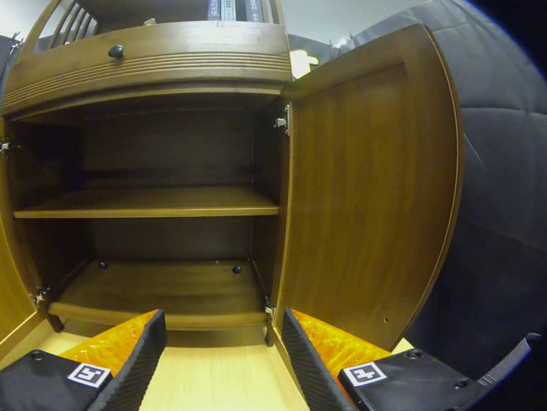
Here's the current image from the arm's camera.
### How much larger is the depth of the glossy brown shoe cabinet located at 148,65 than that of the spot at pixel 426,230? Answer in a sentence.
The additional distance from the camera to the glossy brown shoe cabinet located at 148,65, beyond the spot at pixel 426,230, is 0.129 m.

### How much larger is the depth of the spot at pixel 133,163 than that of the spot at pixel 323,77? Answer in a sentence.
The additional distance from the camera to the spot at pixel 133,163, beyond the spot at pixel 323,77, is 0.340 m.

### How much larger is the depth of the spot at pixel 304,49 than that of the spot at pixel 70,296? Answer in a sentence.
The additional distance from the camera to the spot at pixel 304,49, beyond the spot at pixel 70,296, is 0.626 m.

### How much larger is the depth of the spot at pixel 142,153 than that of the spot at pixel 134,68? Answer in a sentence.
The additional distance from the camera to the spot at pixel 142,153, beyond the spot at pixel 134,68, is 0.313 m.

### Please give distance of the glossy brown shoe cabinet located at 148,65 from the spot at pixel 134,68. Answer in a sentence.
The Euclidean distance from the glossy brown shoe cabinet located at 148,65 to the spot at pixel 134,68 measures 0.022 m.

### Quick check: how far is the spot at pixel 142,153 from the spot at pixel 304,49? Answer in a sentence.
The distance of the spot at pixel 142,153 from the spot at pixel 304,49 is about 1.045 m.

